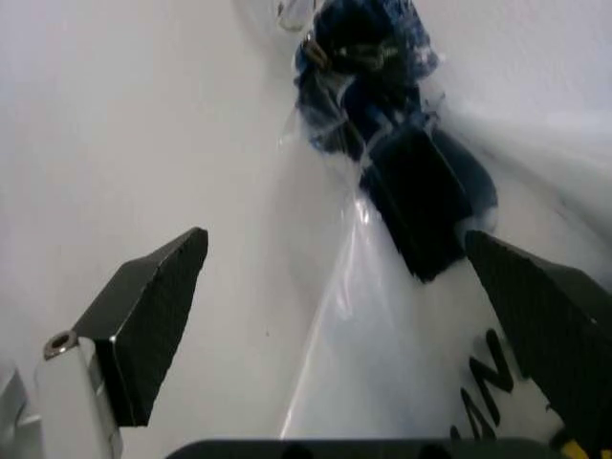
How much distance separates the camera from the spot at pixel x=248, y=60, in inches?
Roughly 6.6 inches.

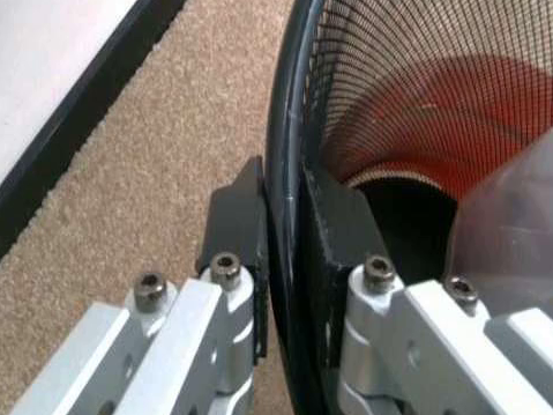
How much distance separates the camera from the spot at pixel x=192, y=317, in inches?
Roughly 2.9 inches.

